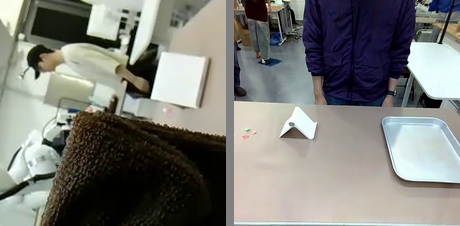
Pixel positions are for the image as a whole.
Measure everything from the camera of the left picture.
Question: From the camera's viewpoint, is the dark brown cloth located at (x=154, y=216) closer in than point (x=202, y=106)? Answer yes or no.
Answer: Yes.

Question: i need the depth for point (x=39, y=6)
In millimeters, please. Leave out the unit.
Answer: 5766

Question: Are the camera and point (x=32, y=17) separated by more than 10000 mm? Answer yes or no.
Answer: No.

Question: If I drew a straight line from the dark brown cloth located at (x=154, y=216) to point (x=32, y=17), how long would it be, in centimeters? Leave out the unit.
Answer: 596

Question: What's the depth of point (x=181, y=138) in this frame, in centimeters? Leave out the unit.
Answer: 13

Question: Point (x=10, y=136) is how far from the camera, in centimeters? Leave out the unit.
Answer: 557

